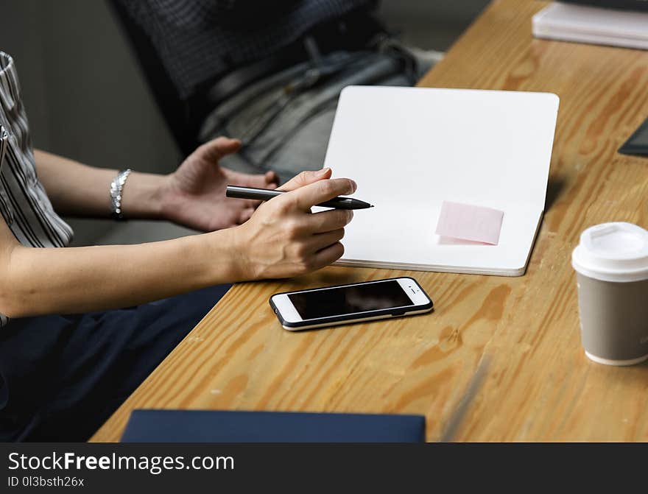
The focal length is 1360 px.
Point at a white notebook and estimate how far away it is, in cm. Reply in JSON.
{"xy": [441, 170], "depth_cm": 125.5}
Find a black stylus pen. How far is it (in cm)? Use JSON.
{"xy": [275, 193], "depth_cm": 117.9}
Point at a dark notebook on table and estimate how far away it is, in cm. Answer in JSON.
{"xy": [269, 428], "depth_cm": 99.4}
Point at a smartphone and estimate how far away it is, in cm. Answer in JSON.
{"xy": [350, 302], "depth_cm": 112.8}
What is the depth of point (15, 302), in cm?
120.7
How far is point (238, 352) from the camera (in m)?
1.09
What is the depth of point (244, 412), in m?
1.01
